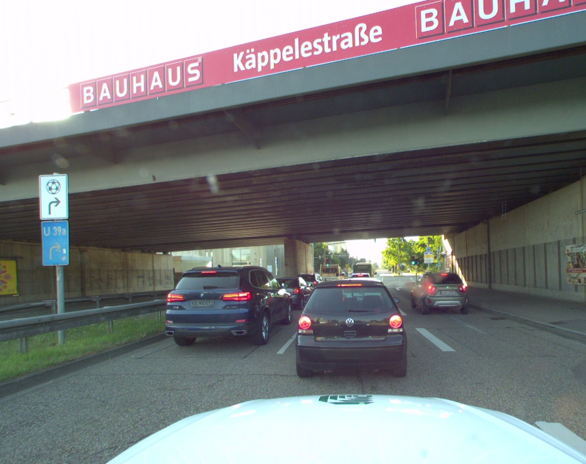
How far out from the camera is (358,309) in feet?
14.1

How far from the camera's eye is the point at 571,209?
1112 cm

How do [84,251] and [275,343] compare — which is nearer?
[275,343]

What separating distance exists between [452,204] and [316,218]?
841cm

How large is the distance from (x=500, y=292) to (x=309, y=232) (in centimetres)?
1605

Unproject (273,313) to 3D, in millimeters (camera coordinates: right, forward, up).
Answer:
(-445, 7989, -1971)

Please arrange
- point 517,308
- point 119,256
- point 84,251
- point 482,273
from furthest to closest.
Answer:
point 119,256 > point 84,251 > point 482,273 > point 517,308

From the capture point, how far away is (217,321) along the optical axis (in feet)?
21.5

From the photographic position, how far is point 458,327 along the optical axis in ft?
27.1

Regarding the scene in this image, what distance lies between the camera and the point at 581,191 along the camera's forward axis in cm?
1066

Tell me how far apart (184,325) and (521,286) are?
16.4 meters

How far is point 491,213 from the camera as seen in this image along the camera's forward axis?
20.4 m

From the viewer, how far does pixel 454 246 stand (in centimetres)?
2923

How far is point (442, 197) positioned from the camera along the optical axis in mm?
15660

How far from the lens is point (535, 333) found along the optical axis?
7094mm

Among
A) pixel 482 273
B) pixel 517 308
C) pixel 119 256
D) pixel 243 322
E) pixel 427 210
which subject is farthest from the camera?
pixel 119 256

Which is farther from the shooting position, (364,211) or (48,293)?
(48,293)

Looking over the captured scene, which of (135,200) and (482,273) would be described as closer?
(135,200)

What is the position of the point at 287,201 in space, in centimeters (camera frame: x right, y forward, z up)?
(-16, 1657, 143)

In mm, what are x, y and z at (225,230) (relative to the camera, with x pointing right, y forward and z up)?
(-4854, 25776, 54)

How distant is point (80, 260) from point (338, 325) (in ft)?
115

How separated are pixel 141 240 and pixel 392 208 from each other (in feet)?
77.7

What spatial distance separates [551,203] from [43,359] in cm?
1673
